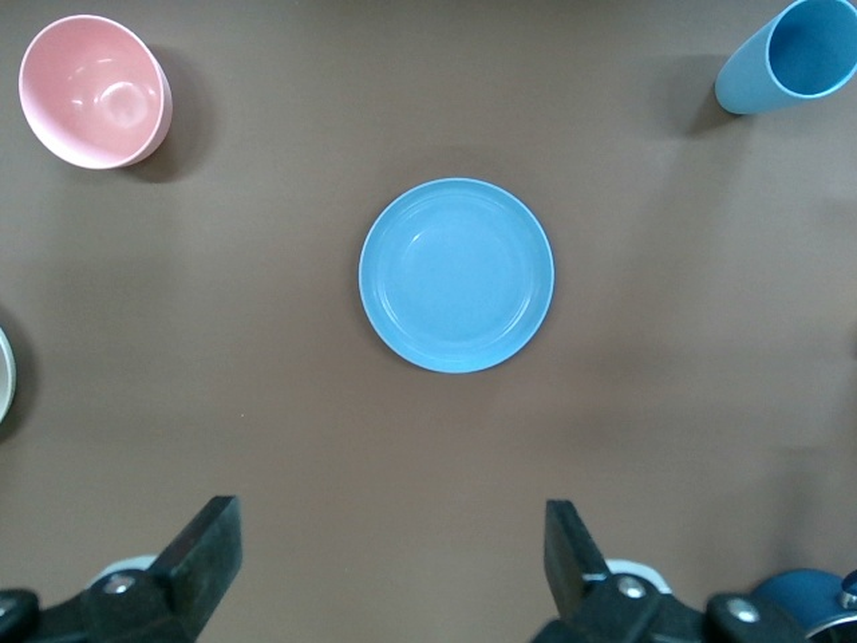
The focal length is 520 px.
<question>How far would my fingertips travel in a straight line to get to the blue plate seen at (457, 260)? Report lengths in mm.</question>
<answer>401 mm.</answer>
